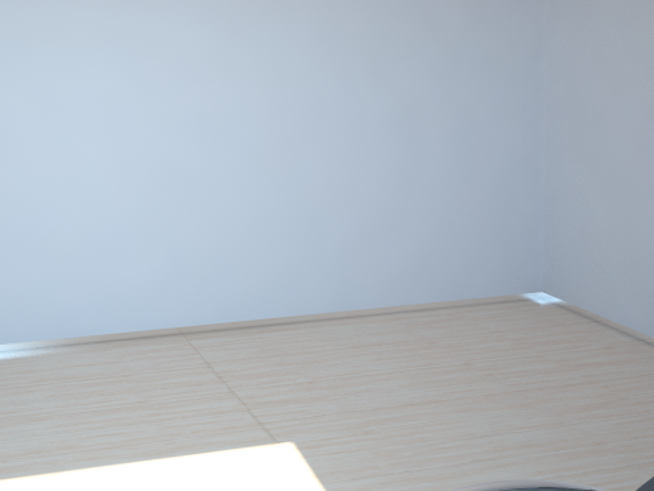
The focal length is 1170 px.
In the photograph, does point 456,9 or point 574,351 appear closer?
point 574,351

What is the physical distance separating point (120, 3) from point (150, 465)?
2711 mm

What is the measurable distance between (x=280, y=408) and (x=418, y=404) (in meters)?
0.63

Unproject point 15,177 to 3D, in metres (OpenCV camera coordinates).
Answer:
(-1.67, -0.36, 6.21)

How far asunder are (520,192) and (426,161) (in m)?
0.67

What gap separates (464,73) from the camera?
22.9 feet

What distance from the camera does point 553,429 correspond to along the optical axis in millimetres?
5030

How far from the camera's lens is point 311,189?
6.78m

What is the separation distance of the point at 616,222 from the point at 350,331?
1.61m

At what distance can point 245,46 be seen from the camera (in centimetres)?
651

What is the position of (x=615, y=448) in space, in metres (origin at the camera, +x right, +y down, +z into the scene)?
(1.17, 0.82, 4.80)

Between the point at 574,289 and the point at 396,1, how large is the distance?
6.58 ft

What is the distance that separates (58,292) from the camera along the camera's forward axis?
6.39m

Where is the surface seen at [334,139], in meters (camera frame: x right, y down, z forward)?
(0.04, -0.62, 6.77)

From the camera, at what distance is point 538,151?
7223 mm

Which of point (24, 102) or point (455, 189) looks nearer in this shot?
point (24, 102)

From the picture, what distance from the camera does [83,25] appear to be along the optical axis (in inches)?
244

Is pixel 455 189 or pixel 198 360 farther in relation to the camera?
pixel 455 189

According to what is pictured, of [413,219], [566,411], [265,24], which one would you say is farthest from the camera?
[413,219]

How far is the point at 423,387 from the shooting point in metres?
5.63

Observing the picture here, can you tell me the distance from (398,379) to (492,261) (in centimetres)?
172

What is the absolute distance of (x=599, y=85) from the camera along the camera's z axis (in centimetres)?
658

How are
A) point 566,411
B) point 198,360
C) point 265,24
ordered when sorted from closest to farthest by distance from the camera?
point 566,411 < point 198,360 < point 265,24
